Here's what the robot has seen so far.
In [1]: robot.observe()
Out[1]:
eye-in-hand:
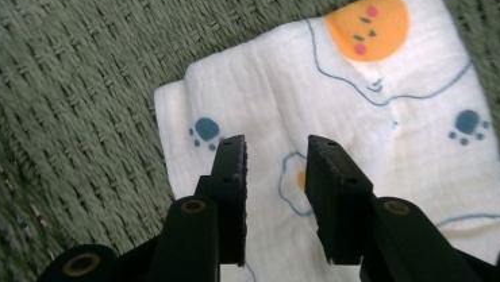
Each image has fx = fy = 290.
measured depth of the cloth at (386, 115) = 128 millimeters
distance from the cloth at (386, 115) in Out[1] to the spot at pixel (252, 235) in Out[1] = 81 millimeters
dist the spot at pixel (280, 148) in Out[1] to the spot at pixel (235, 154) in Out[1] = 44 millimeters
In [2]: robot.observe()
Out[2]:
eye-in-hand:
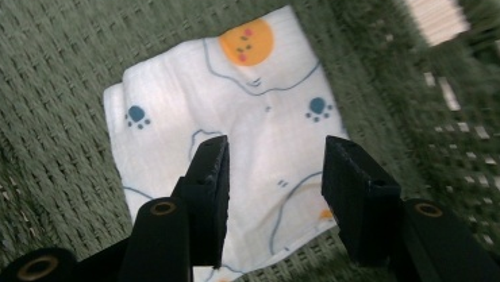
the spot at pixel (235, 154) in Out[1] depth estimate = 91 millimeters
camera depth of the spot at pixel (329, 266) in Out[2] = 201 millimeters
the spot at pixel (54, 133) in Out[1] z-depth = 158 millimeters
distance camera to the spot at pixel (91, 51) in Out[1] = 151 millimeters
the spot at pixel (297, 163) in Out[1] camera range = 132 millimeters
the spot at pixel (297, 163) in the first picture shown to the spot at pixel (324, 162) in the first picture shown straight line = 46 millimeters
